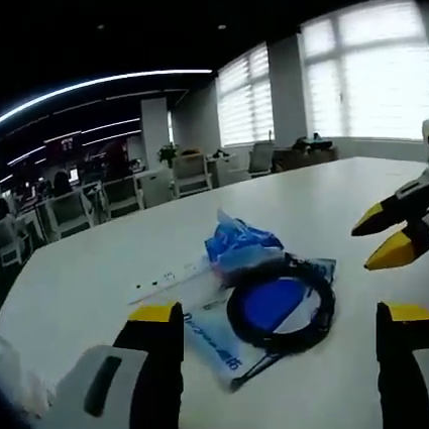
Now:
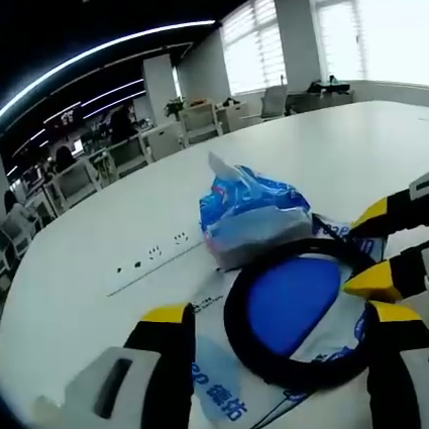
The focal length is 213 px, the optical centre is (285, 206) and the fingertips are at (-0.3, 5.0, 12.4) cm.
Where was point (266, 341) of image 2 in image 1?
[256, 323]
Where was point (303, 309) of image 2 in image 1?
[280, 306]
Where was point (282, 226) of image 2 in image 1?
[265, 258]
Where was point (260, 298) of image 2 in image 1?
[252, 301]
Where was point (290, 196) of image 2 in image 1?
[270, 239]
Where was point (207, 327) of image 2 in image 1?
[214, 318]
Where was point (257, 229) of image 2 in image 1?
[249, 259]
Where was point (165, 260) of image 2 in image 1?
[178, 281]
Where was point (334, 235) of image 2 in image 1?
[299, 265]
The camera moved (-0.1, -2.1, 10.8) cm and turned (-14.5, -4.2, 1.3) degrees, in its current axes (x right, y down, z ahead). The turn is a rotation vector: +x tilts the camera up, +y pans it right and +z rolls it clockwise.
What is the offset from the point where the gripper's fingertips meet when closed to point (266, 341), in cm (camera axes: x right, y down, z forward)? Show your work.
In image 1: (256, 323)
Lens distortion: large, but it mostly cancels out here
Corrected for the turn = (256, 323) rotated by (14.5, 4.2, -1.3) degrees = (276, 260)
Parallax in y = 260 - 341 = -81 px
Pixels from centre = 260 - 206 = 54 px
Depth = (focal length × move down - pixels from centre × move ahead) / parallax = (213 × (-2.1) - 54 × 10.8) / (-81) = (-447.3 - 583.2) / (-81) = -1030.5 / (-81) = 12.7 cm
Right of the camera ≈ -1.3 cm
Down from the camera ≈ 9.4 cm
Offset = (right, down, depth) - fingertips = (-1.3, 9.4, 12.7) - (-0.3, 5.0, 12.4) = (-1.0, 4.4, 0.3) cm
Between the fingers? no
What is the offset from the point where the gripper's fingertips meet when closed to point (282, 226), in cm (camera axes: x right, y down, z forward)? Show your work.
In image 1: (265, 258)
Lens distortion: too large to triangulate
Estimated depth ≈ 19.7 cm
Right of the camera = (x - centre x) × depth / focal length = (282 - 285) × 19.7 / 213 = -0.3 cm
Down from the camera = (y - centre y) × depth / focal length = (226 - 206) × 19.7 / 213 = 1.8 cm
Offset = (right, down, depth) - fingertips = (-0.3, 1.8, 19.7) - (-0.3, 5.0, 12.4) = (0.0, -3.2, 7.3) cm
Between the fingers? no
